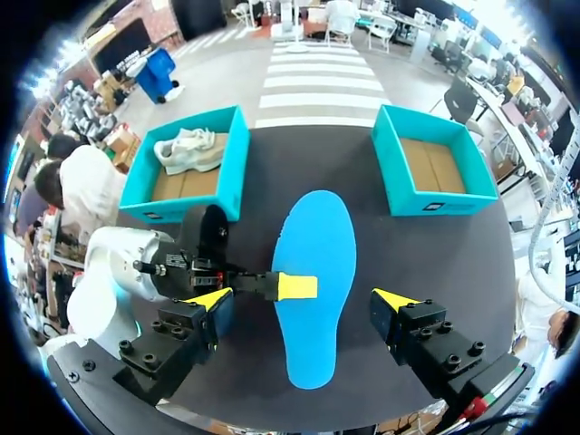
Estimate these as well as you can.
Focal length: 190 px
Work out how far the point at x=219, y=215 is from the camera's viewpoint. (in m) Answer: Roughly 0.203 metres from the viewpoint.
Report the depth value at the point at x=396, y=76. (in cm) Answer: Depth: 198.6 centimetres.
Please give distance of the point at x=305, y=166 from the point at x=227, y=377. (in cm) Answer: Roughly 63.7 centimetres in a straight line.
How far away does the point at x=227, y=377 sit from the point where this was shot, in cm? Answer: Close to 35.6 centimetres.
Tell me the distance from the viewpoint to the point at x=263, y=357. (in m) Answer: I'd say 0.379 metres.
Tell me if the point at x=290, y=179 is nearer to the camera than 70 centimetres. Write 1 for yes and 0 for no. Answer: 1
